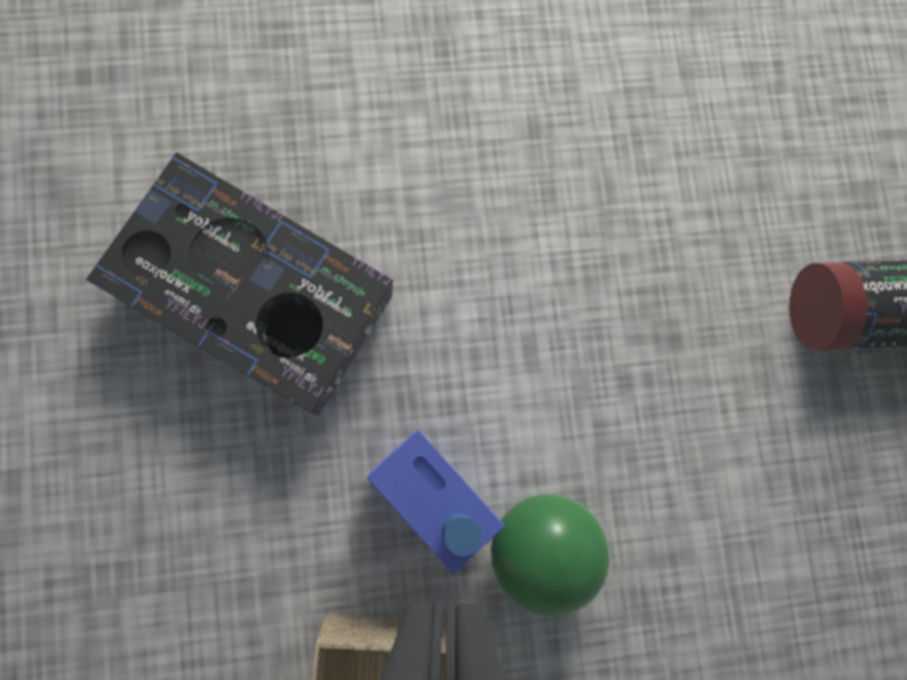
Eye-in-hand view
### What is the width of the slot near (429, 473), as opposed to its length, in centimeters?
around 0.7 centimetres

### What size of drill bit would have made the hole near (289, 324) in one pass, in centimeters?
around 3.7 centimetres

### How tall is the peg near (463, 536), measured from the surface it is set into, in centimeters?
around 1.9 centimetres

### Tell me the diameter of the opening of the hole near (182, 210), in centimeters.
around 0.8 centimetres

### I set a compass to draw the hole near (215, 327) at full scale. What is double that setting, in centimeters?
around 1.2 centimetres

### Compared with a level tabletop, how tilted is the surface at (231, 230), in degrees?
around 0°

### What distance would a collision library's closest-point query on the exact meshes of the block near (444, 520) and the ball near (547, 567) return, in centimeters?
around 0.4 centimetres

